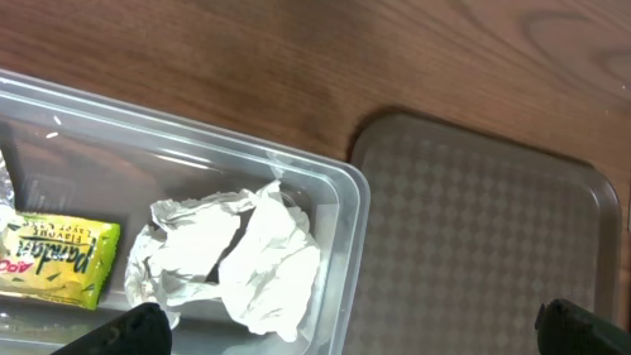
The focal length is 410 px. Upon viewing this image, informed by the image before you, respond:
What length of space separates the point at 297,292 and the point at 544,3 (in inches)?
15.68

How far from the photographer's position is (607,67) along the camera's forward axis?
43.5 cm

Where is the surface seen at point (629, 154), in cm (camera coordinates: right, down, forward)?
(35.3, -2.6, 43.0)

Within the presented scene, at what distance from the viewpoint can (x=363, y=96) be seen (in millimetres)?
358

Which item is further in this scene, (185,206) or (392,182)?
(392,182)

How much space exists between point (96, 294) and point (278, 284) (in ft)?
0.403

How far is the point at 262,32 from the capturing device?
342mm

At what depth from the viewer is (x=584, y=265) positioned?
397 millimetres

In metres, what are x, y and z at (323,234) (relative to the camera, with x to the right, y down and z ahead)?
(0.006, 0.039, 0.281)

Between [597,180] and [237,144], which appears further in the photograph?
[597,180]

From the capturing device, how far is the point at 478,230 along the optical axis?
37.0 cm

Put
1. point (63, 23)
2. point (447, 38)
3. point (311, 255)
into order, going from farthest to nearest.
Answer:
point (447, 38), point (63, 23), point (311, 255)

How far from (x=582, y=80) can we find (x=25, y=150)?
0.511 meters

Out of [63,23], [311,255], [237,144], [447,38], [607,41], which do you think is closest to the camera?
[237,144]

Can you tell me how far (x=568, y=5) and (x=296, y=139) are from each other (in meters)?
0.347

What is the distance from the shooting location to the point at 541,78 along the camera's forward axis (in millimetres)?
409

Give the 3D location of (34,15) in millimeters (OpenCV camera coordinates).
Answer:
(-195, -113, 303)

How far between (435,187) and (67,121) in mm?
288

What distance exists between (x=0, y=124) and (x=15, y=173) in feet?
0.112

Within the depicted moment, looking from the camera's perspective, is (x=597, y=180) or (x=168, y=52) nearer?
(x=168, y=52)

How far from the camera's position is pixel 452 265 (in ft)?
1.180

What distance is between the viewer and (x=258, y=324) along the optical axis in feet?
0.914

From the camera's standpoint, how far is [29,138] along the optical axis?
0.958ft
